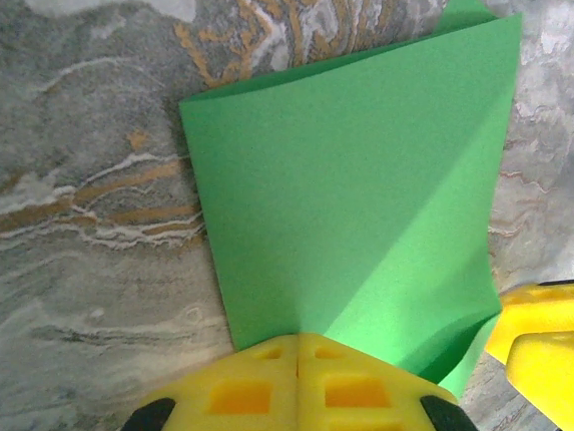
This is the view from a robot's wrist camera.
Which is at less depth: the point at 289,175 or the point at 462,400?
A: the point at 289,175
B: the point at 462,400
A
Which is at less depth: the point at 461,280 or the point at 188,243?
A: the point at 461,280
B: the point at 188,243
B
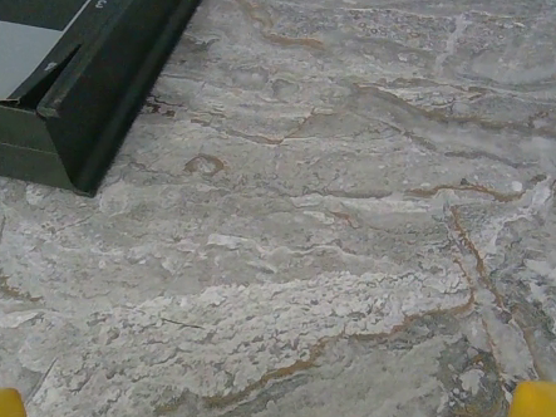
Which is at less depth: the point at 221,354 or the point at 235,82?
A: the point at 221,354
B: the point at 235,82
A
Which is at less depth: the point at 436,386 or the point at 349,91?
A: the point at 349,91
B: the point at 436,386
B
